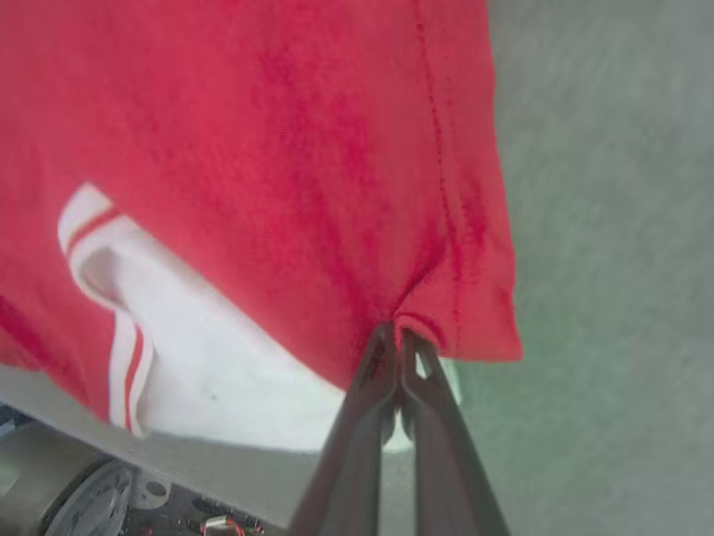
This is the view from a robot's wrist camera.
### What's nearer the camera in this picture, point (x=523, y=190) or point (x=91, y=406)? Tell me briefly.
Point (x=523, y=190) is the nearer one.

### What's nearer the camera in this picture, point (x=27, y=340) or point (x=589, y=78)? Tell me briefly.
Point (x=589, y=78) is the nearer one.

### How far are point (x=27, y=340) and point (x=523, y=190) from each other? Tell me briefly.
Approximately 20.7cm.

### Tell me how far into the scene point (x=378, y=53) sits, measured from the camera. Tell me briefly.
Close to 9.0cm.

